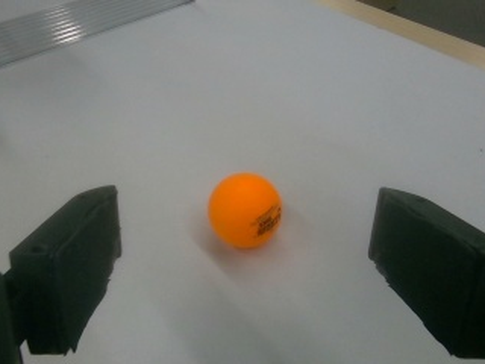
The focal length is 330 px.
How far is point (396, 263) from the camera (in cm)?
8.5
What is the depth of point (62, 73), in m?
0.30
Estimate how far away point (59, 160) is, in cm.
23.4
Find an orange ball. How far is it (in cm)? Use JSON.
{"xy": [244, 203], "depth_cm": 16.4}
